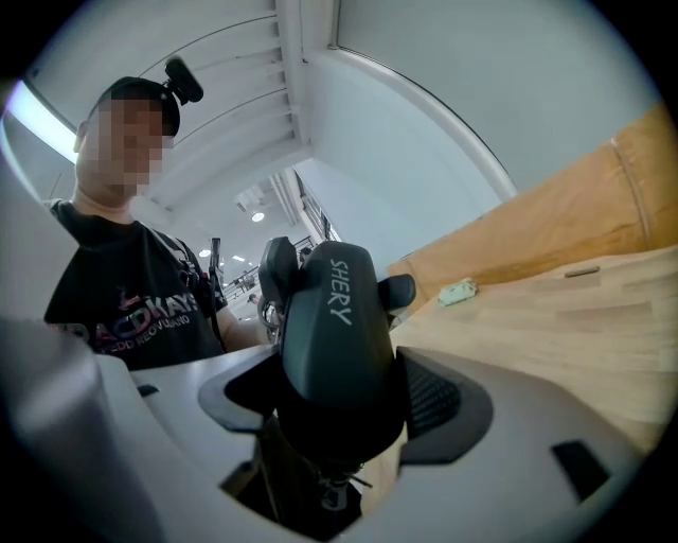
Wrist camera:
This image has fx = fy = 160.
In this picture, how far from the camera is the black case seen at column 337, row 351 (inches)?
3.3 inches
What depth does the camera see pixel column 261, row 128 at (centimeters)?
124.9 centimeters
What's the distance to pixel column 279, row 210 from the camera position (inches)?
173.8 inches
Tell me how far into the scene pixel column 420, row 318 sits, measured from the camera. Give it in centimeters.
68.9 centimeters
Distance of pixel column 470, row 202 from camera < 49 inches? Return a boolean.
true
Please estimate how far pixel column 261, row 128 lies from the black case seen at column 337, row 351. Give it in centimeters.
206.1 centimeters
